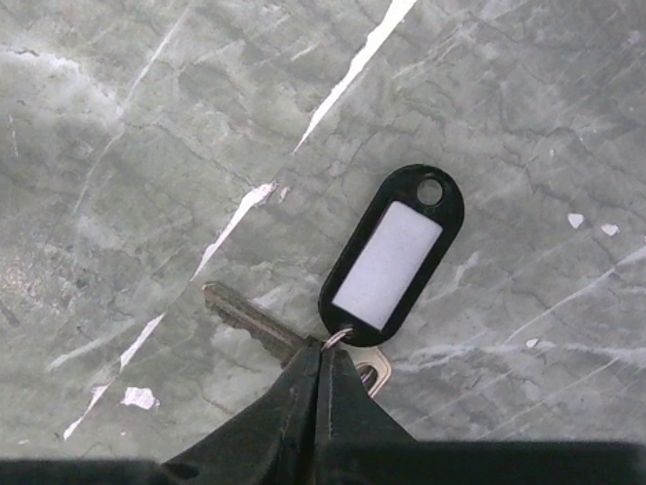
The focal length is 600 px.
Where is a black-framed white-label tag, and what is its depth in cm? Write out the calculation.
Pixel: (411, 222)
Opposite edges: (347, 327), (442, 171)
Size in pixels = √((442 - 347)² + (327 - 171)²) = 183 px
Physical size ≈ 4.5 cm
Depth = focal length · physical size / size in pixels = 600 · 4.5 / 183 = 14.8 cm
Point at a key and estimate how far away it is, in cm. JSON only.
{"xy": [240, 314], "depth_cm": 14.9}
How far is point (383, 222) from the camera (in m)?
0.144
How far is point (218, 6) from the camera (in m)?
0.128
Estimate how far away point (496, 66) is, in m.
0.142
